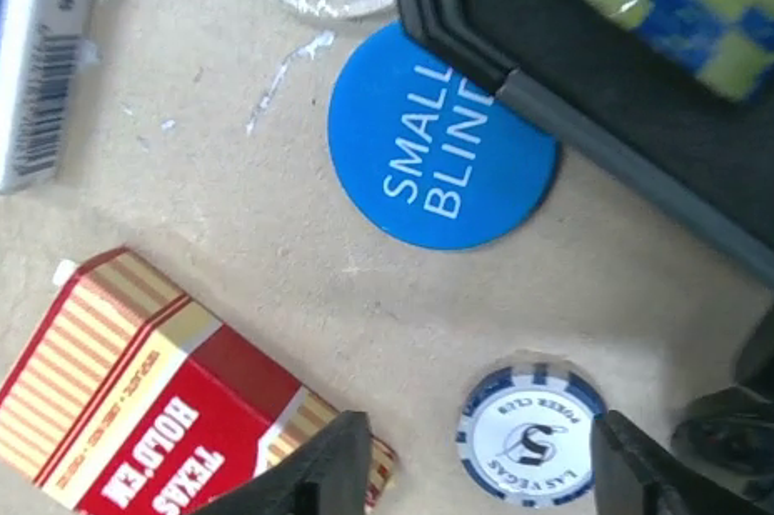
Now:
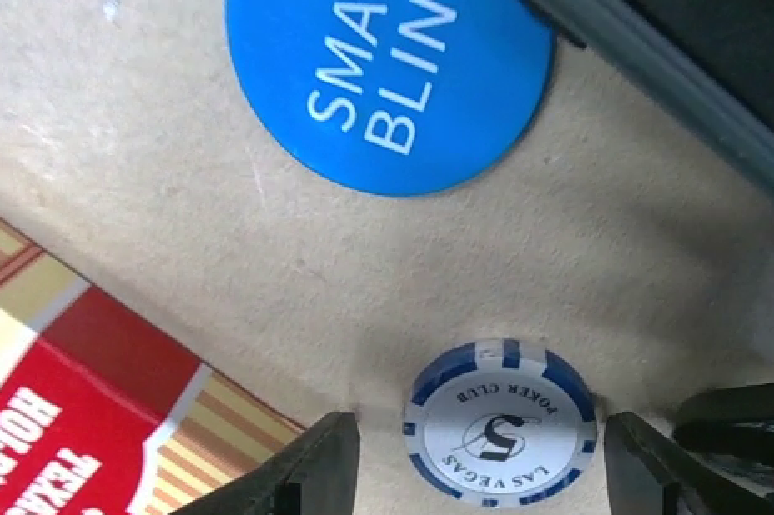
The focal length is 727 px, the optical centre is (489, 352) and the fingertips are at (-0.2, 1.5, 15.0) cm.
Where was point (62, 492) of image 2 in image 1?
[195, 483]
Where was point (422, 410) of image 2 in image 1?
[471, 421]
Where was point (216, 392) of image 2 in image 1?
[312, 406]
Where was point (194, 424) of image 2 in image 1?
[295, 428]
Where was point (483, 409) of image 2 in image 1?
[520, 419]
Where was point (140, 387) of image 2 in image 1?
[258, 398]
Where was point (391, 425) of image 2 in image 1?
[447, 435]
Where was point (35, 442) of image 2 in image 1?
[179, 441]
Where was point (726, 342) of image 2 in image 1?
[714, 362]
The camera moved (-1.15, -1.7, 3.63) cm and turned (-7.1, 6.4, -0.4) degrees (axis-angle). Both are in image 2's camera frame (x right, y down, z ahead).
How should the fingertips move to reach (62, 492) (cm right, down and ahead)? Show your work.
Same point in image 1: (195, 483)
Lens distortion: small
Without the rotation = (195, 483) rotated by (7.1, -6.4, 0.4) degrees = (100, 394)
Shift in y = 394 − 492 = -98 px
Pixels from centre = 394 − 352 = 42 px
Depth = (focal length × move down − pixels from centre × move ahead) / shift = (727 × (-1.7) − 42 × 3.63) / (-98) = (-1235.9 − 152.46) / (-98) = -1388.36 / (-98) = 14.2 cm
Right of the camera = (x − centre x) × depth / focal length = (62 − 489) × 14.2 / 727 = -8.3 cm
Down from the camera = (y − centre y) × depth / focal length = (492 − 352) × 14.2 / 727 = 2.7 cm
Offset = (right, down, depth) − fingertips = (-8.3, 2.7, 14.2) − (-0.2, 1.5, 15.0) = (-8.1, 1.2, -0.8) cm
Between the fingers? no
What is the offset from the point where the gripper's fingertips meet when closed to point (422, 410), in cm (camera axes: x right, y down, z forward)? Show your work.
Same point in image 1: (471, 421)
Lens distortion: small
Without the rotation = (471, 421) rotated by (7.1, -6.4, 0.4) degrees = (389, 330)
Shift in y = 330 − 410 = -80 px
Pixels from centre = 330 − 352 = -22 px
Depth = (focal length × move down − pixels from centre × move ahead) / shift = (727 × (-1.7) − (-22) × 3.63) / (-80) = (-1235.9 − (-79.86)) / (-80) = -1156.04 / (-80) = 14.5 cm
Right of the camera = (x − centre x) × depth / focal length = (422 − 489) × 14.5 / 727 = -1.3 cm
Down from the camera = (y − centre y) × depth / focal length = (410 − 352) × 14.5 / 727 = 1.2 cm
Offset = (right, down, depth) − fingertips = (-1.3, 1.2, 14.5) − (-0.2, 1.5, 15.0) = (-1.1, -0.3, -0.5) cm
Between the fingers? yes
